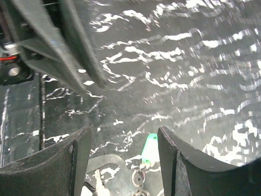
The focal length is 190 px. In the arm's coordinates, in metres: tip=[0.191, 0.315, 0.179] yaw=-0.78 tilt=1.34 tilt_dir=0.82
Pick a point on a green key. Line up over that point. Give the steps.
Green key: pixel (150, 147)
Going straight down, the gripper lands at: (138, 166)
Gap right in the picture ~ 0.021 m
Gap up in the picture ~ 0.028 m
Picture right, in the arm's axes = (cos(yaw), sin(yaw)) = (cos(-0.78), sin(-0.78)) = (0.711, -0.703)
Picture up, in the arm's axes = (-sin(yaw), cos(yaw)) = (0.703, 0.711)
Move = gap right * picture right + gap up * picture up = 0.021 * (0.711, -0.703) + 0.028 * (0.703, 0.711) = (0.035, 0.005) m
Target = tip + move = (0.191, 0.315) + (0.035, 0.005) = (0.226, 0.320) m
Distance to move = sqrt(0.035**2 + 0.005**2) = 0.035 m
Lined up before the move (within 0.02 m)? 0.035 >= 0.02, so no
